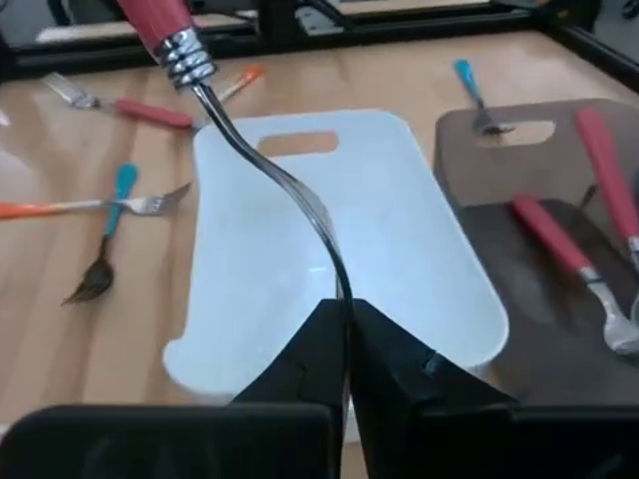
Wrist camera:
The distance between the lens and the white bin seen at (269, 253) is 0.31 m.
Between the spot at (320, 77) and the red-handled fork seen at (187, 59), the one that comes first in depth is the red-handled fork seen at (187, 59).
The spot at (76, 29) appears at a camera distance of 0.63 m.
Depth-wise, of the spot at (416, 385) and the spot at (28, 214), the nearer is the spot at (416, 385).
The spot at (292, 237) appears at a camera distance of 0.32 m.
From the viewpoint of this photo, the spot at (495, 24) is 0.60 m away.
The picture puts the spot at (51, 176) at a depth of 0.38 m.
The distance separating the spot at (76, 29) and the white bin seen at (269, 253) is roughly 0.56 m.
